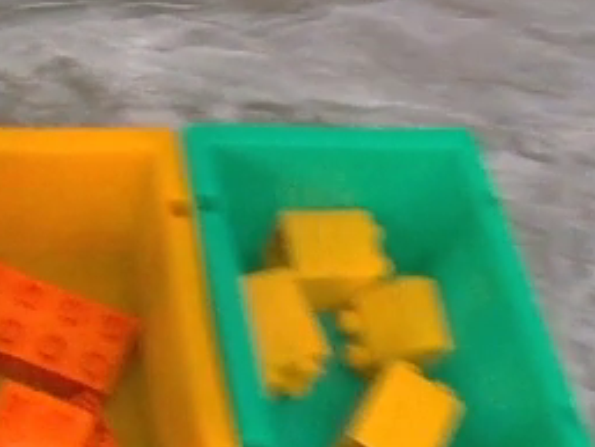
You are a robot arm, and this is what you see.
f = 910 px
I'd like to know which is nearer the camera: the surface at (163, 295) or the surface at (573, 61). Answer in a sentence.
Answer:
Of the surface at (163, 295) and the surface at (573, 61), the camera is closer to the surface at (163, 295).
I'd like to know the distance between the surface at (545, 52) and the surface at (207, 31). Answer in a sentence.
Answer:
Measured point to point, the surface at (545, 52) and the surface at (207, 31) are 203 millimeters apart.
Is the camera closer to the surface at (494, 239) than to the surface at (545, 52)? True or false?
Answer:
true
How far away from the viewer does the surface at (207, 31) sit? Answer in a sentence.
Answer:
The image puts the surface at (207, 31) at a depth of 463 millimeters.
